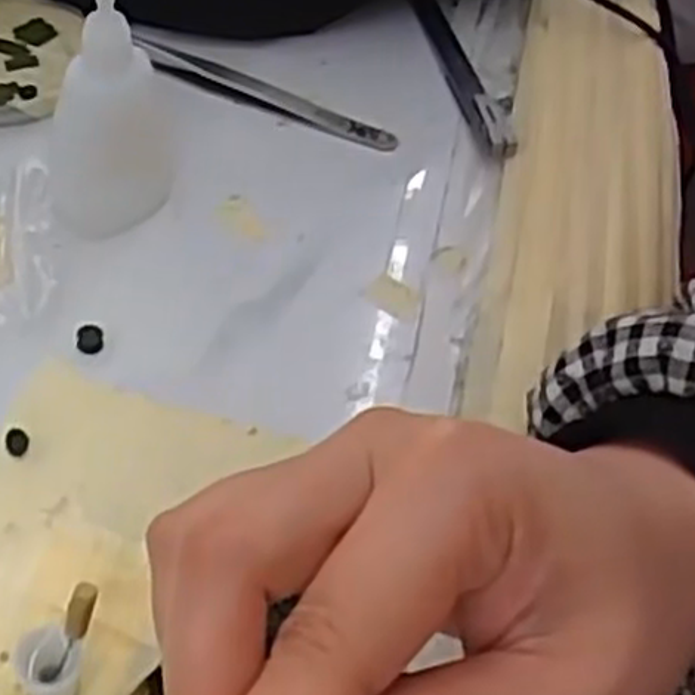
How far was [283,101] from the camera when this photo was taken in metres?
0.42

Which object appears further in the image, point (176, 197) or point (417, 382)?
point (176, 197)

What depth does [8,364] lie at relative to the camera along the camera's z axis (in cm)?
33.2

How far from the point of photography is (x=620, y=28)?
0.47 meters

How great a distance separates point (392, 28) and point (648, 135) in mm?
114

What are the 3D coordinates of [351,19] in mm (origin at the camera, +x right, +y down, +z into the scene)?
(2, -143, 458)

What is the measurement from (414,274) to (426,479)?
0.19m

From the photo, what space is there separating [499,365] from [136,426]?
0.387 ft

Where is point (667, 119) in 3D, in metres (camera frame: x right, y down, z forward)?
(0.130, -0.095, 0.452)

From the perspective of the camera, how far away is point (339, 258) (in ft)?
1.25

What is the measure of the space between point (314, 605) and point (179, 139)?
254mm

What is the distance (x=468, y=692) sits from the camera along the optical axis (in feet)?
0.66

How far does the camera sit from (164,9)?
44.4 cm

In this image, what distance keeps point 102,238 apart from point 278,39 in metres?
0.14

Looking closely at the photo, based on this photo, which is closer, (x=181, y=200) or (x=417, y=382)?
(x=417, y=382)

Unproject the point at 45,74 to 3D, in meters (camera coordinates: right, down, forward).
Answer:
(-0.123, -0.111, 0.417)

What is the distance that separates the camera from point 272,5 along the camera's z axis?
0.44 meters

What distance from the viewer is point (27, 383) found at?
12.93 inches

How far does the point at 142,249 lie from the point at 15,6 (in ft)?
0.49

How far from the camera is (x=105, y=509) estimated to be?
313 mm
